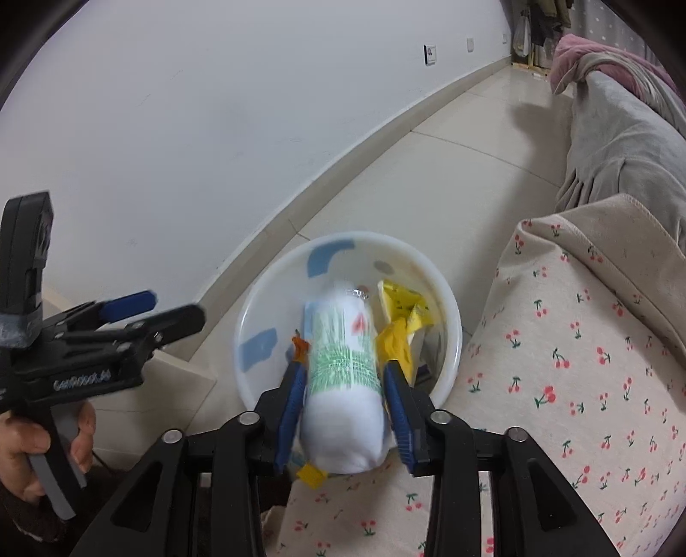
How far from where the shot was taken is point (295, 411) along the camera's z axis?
9.1 centimetres

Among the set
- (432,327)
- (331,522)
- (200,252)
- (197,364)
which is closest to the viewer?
(331,522)

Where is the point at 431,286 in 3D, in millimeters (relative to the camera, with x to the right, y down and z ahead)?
(65, -11, 192)

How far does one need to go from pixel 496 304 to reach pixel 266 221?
0.537 meters

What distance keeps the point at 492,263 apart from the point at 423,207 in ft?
0.735

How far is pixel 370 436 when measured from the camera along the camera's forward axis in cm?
8.9

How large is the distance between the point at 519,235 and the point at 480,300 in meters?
0.309

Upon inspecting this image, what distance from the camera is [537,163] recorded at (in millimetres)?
600

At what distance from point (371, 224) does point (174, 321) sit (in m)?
0.563

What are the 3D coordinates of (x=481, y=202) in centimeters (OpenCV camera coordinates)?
(35.1, -25.3, 58.0)

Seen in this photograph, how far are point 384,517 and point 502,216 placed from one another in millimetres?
660

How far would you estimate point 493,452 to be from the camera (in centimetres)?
6.2

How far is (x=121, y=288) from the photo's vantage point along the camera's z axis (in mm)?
377

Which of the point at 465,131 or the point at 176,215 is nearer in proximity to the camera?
the point at 176,215

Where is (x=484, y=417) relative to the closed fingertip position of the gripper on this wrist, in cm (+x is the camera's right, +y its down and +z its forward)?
(8.4, 3.5, 0.5)

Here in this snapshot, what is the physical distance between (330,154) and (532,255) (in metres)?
0.590

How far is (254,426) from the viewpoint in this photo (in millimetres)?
71

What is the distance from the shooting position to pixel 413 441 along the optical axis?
0.069 m

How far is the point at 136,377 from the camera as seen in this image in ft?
0.270

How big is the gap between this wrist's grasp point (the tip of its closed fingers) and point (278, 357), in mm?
152

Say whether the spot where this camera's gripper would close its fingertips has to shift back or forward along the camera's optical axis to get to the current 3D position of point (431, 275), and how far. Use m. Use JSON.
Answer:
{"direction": "forward", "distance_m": 0.059}

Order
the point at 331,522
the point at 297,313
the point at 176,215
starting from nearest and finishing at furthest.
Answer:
the point at 331,522
the point at 297,313
the point at 176,215

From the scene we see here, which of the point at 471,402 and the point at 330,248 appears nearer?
the point at 471,402

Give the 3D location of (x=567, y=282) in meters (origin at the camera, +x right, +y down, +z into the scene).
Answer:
(0.171, -0.014, 0.150)

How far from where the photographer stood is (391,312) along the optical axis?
228 mm

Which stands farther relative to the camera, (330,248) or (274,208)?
(274,208)

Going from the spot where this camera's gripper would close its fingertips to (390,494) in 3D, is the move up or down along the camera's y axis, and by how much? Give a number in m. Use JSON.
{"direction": "down", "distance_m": 0.083}
